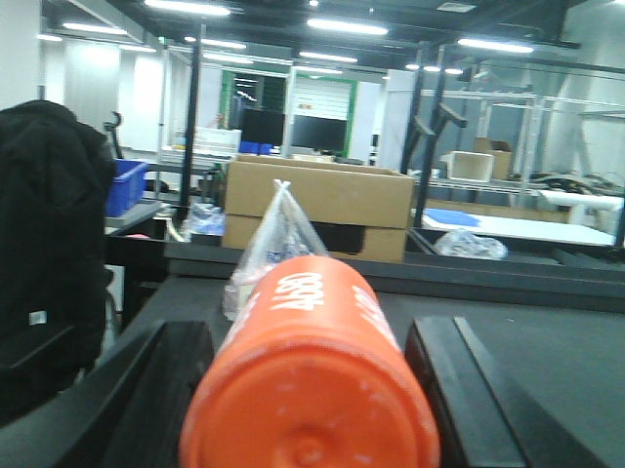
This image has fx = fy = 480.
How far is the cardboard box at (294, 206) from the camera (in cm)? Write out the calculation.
Actual size: about 42.1 cm
Opposite edges: (226, 200), (409, 216)
Size in the image = sqrt((409 - 226)^2 + (216 - 200)^2) = 184 px
Distance from the camera = focal length * actual size / size in the image = 480 * 42.1 / 184 = 109.8 cm
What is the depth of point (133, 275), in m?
1.51
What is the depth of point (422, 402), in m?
0.08
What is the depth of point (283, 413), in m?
0.08
